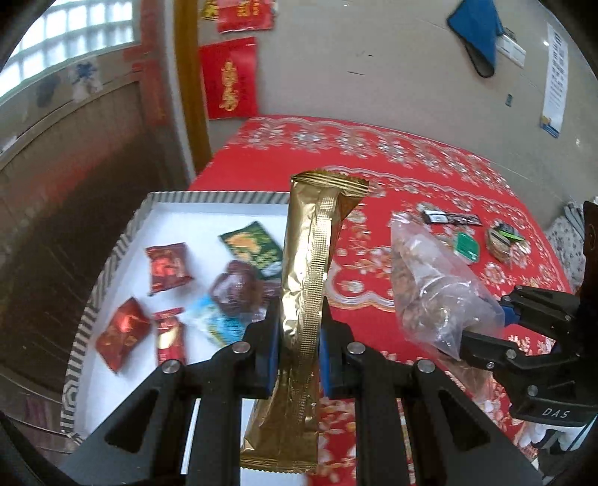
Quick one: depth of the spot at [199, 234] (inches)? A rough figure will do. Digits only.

11

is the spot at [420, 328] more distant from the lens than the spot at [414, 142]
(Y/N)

N.

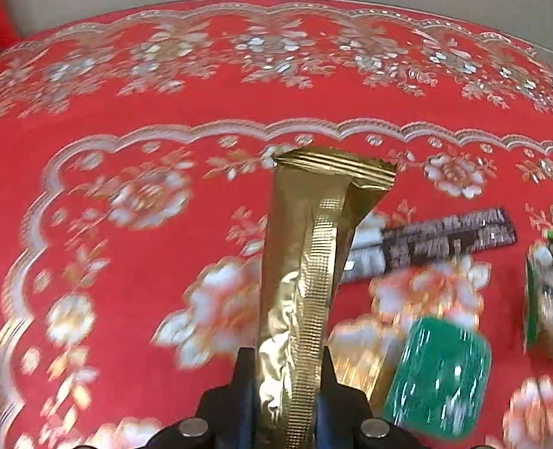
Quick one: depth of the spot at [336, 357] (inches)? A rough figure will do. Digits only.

6

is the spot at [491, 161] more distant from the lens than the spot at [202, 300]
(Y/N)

Y.

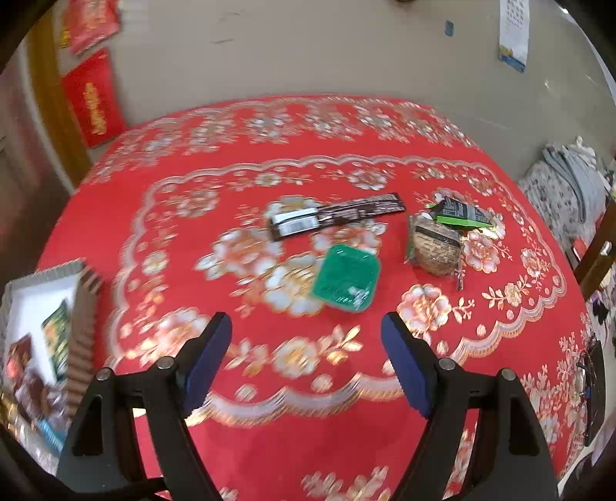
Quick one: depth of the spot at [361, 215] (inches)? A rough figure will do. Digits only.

9

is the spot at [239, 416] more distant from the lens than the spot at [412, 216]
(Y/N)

N.

